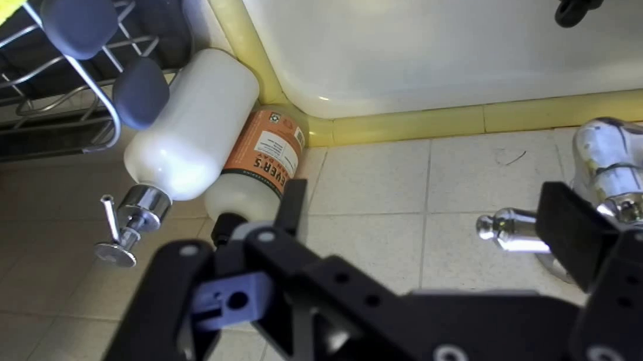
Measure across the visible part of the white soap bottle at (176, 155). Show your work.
Real span ≈ 19.8 cm
Edges: (104, 259), (241, 64)
Apparent span = √((241 − 104)² + (259 − 64)²) = 238 px
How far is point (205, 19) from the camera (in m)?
0.380
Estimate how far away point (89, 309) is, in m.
0.388
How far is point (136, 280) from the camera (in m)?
0.396
